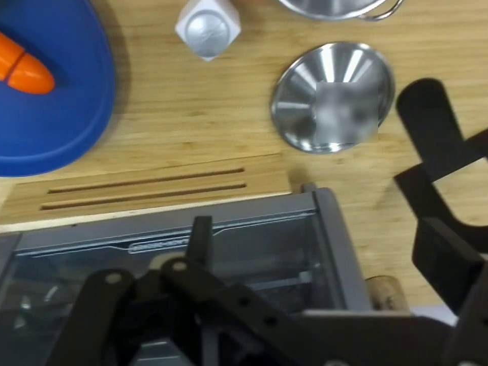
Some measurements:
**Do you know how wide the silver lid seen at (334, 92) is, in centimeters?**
12 centimeters

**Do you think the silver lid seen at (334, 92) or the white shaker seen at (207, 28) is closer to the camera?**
the white shaker

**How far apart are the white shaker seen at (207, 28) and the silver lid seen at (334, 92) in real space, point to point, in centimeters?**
16 centimeters

